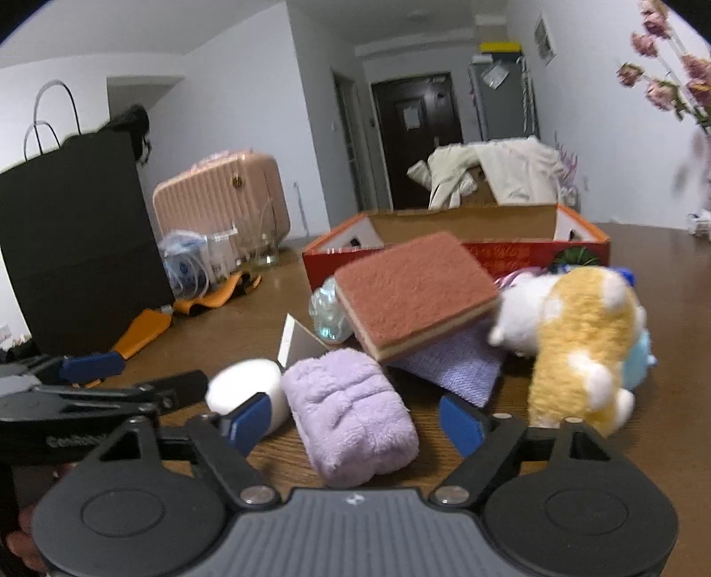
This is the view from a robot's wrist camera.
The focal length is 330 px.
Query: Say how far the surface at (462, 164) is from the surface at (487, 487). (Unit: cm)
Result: ~123.8cm
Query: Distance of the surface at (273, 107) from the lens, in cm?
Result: ~248.1cm
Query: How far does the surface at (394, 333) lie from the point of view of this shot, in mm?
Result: ~199mm
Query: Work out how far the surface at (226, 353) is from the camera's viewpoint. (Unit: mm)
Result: ~335mm
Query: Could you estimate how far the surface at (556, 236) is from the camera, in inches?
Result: ~17.2in
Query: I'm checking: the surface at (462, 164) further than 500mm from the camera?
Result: yes
